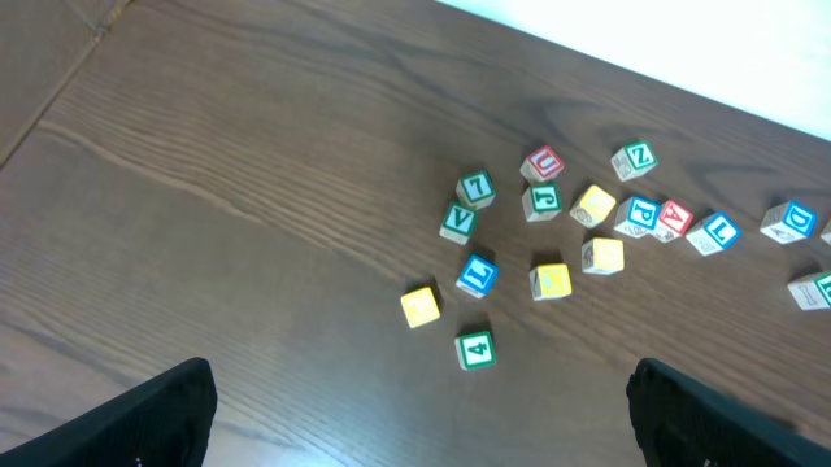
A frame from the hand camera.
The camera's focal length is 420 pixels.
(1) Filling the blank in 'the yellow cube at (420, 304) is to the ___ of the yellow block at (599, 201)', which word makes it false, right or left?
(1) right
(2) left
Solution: (1)
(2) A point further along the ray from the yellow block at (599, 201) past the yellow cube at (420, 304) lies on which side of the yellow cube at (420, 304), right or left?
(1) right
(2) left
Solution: (2)
